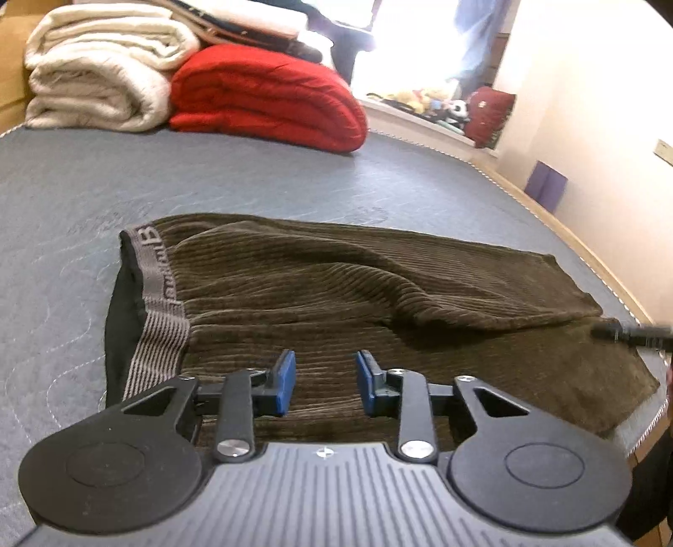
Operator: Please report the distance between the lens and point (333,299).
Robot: 328 mm
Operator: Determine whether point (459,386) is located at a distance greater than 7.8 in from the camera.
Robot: nope
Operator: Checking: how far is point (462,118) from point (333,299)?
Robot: 1713 mm
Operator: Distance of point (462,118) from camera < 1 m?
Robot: nope
